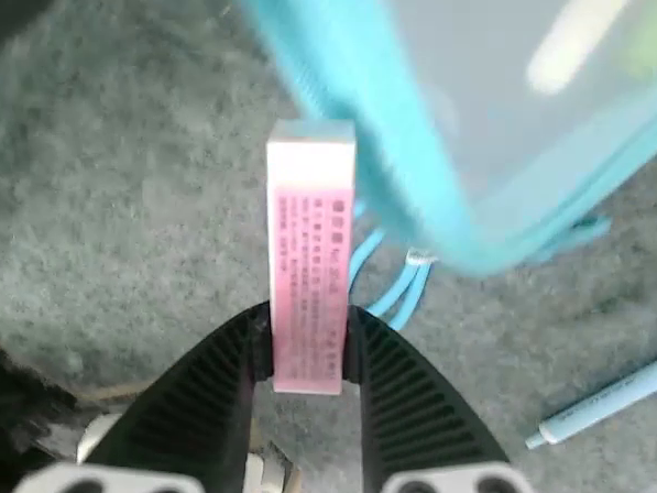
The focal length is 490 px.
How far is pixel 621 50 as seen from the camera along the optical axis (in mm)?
166

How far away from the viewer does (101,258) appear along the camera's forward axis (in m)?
0.209

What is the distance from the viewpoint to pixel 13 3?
0.166 m

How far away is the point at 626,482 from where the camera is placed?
26.1 centimetres

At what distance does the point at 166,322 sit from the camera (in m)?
0.223

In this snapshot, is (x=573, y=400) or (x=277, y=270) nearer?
(x=277, y=270)

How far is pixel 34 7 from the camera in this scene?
16.6 centimetres

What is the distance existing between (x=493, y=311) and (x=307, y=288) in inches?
4.94

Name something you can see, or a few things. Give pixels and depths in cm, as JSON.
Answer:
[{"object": "pink eraser", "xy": [309, 275], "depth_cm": 11.4}, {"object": "blue pen", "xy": [615, 402], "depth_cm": 22.4}]

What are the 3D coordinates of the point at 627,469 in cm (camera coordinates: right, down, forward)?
(15.6, 11.6, 25.6)

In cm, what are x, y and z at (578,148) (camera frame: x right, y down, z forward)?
(9.2, -3.6, 18.0)

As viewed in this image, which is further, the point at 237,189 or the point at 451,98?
the point at 237,189

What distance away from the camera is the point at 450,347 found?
22.2cm

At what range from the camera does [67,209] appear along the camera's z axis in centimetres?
19.9

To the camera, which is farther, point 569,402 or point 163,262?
point 569,402

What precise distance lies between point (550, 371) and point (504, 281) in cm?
5.5

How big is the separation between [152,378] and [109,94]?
0.430 ft

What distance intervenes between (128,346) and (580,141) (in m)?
0.207
